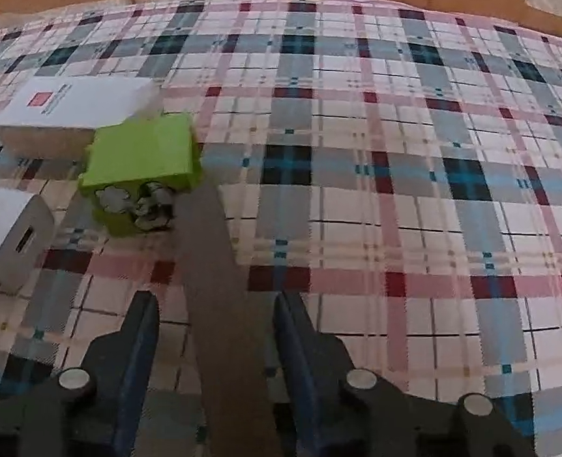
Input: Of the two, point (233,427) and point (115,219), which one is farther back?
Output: Point (115,219)
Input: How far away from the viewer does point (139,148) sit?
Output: 5.3 inches
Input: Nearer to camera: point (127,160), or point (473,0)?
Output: Point (127,160)
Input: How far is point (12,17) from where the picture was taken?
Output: 10.9 inches
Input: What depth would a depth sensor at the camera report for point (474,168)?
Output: 6.8 inches
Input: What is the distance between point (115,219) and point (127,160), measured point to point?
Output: 0.9 inches
